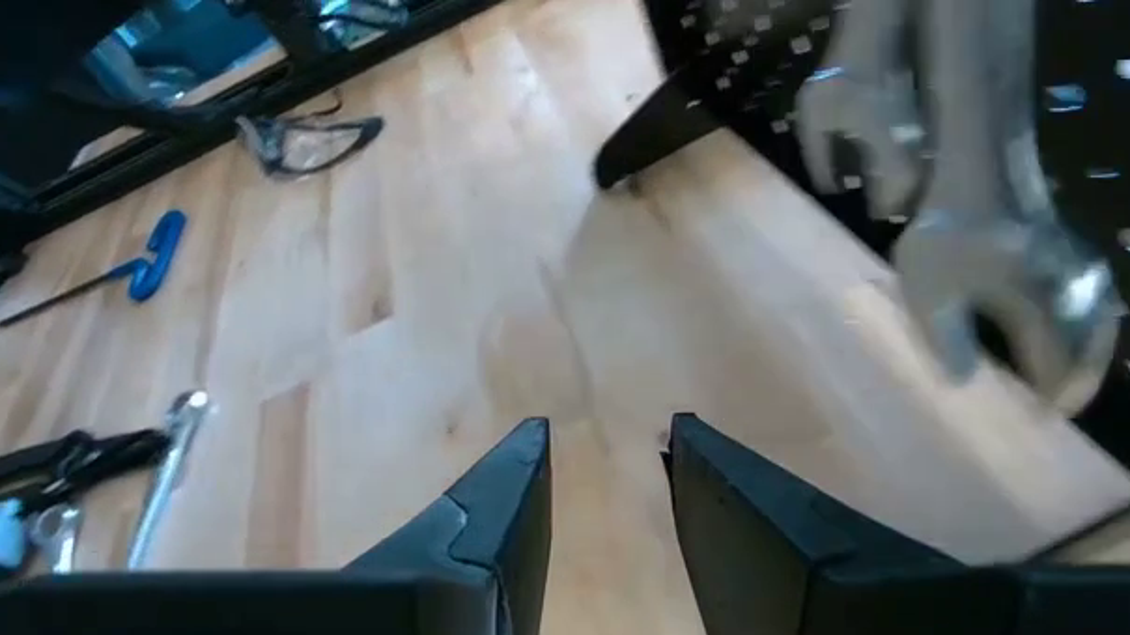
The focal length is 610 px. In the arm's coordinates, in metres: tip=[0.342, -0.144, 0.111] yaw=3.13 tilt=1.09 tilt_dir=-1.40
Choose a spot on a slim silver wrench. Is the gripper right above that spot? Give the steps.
Slim silver wrench: pixel (191, 404)
Going straight down, the gripper lands at: (712, 623)
Gap right in the picture ≈ -0.278 m
Gap up in the picture ≈ 0.142 m
Picture right, in the arm's axes = (cos(yaw), sin(yaw)) = (cos(3.13), sin(3.13)) = (-1.000, 0.012)
Picture up, in the arm's axes = (-sin(yaw), cos(yaw)) = (-0.012, -1.000)
Move = gap right * picture right + gap up * picture up = -0.278 * (-1.000, 0.012) + 0.142 * (-0.012, -1.000) = (0.276, -0.145) m
Goal = tip + move = (0.342, -0.144) + (0.276, -0.145) = (0.618, -0.289) m
Length of the move = sqrt(0.276^2 + (-0.145)^2) = 0.312 m
Lined up (within 0.02 m)? 0.312 >= 0.02, so no
